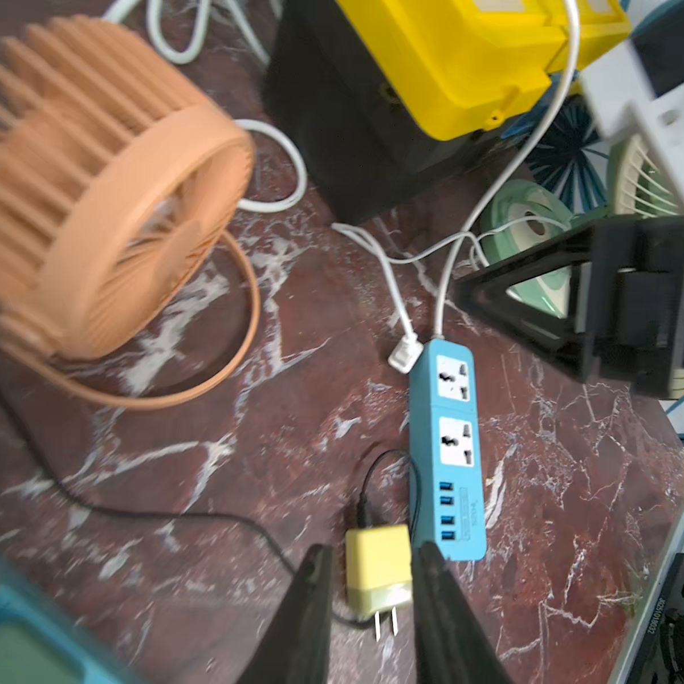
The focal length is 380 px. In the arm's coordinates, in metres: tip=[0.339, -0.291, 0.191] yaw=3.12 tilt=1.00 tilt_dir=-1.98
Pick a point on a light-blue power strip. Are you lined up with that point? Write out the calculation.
Light-blue power strip: pixel (442, 376)
Spot straight below the gripper: (224, 540)
Offset right in the image ≈ 0.156 m
Offset up in the image ≈ 0.116 m
Image right, in the arm's axes = (cos(yaw), sin(yaw)) = (cos(3.12), sin(3.12)) = (-1.000, 0.022)
Image up, in the arm's axes = (-sin(yaw), cos(yaw)) = (-0.022, -1.000)
Move = offset right × image right + offset up × image up = 0.156 × (-1.000, 0.022) + 0.116 × (-0.022, -1.000) = (-0.159, -0.113) m
New position = tip + move = (0.339, -0.291) + (-0.159, -0.113) = (0.180, -0.404) m
Length of the move = √((-0.159)² + (-0.113)²) = 0.195 m
Lined up (within 0.02 m)? 0.195 ≥ 0.02, so no
